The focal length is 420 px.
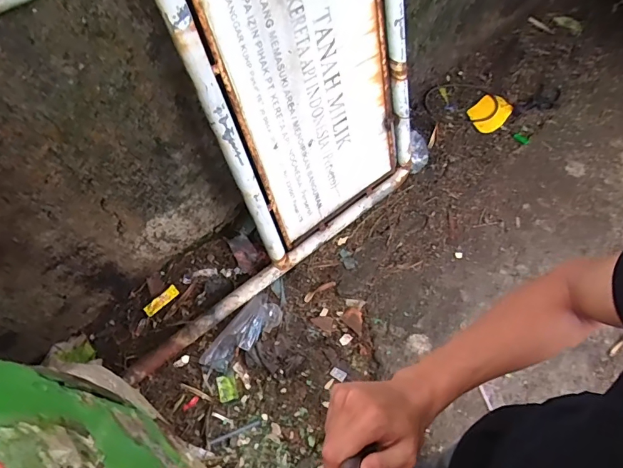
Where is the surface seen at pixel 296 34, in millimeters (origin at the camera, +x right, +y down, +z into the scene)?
(-39, -511, 1088)

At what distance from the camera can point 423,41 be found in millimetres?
1627

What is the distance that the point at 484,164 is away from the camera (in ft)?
5.556

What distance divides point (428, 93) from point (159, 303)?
1.386m

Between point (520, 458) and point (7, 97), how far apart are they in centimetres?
101.9

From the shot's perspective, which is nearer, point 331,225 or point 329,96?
point 329,96

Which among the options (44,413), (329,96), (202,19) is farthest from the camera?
(329,96)

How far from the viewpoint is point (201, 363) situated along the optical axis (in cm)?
137.2

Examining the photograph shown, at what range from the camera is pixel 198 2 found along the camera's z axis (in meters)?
0.897

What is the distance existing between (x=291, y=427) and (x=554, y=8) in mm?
2282

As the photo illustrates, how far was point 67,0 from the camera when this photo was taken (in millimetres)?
790

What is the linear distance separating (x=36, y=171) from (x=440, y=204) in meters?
1.296

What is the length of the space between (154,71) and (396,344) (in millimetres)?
1054

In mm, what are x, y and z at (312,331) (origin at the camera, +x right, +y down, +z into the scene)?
(3, 328, 1430)

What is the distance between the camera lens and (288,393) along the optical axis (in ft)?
4.424

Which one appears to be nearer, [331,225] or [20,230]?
[20,230]

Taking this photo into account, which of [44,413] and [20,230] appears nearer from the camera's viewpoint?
[44,413]

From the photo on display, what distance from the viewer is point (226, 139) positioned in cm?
107.3

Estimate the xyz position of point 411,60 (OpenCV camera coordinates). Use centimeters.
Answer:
(39.7, -68.7, 167.9)

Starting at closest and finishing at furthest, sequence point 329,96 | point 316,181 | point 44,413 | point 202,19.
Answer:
1. point 44,413
2. point 202,19
3. point 329,96
4. point 316,181

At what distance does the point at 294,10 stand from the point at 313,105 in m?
0.266

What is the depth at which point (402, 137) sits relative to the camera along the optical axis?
152.8 cm

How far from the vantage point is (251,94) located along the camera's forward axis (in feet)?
3.581
